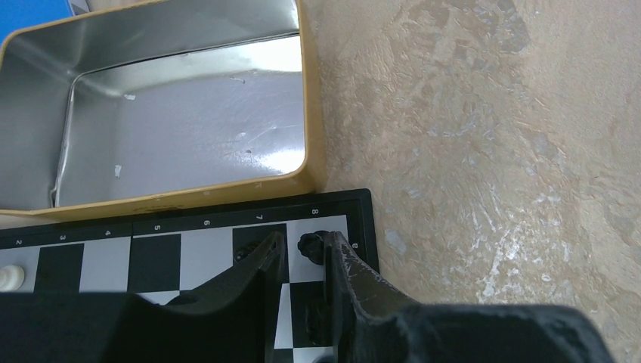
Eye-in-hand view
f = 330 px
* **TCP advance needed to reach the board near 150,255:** 14 millimetres.
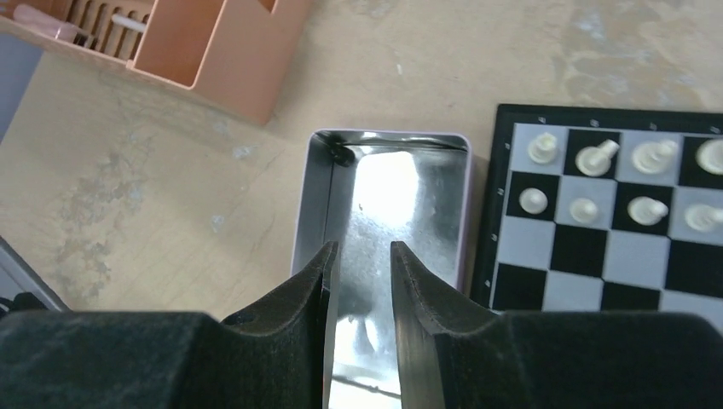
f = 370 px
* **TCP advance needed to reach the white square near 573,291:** 24 millimetres.
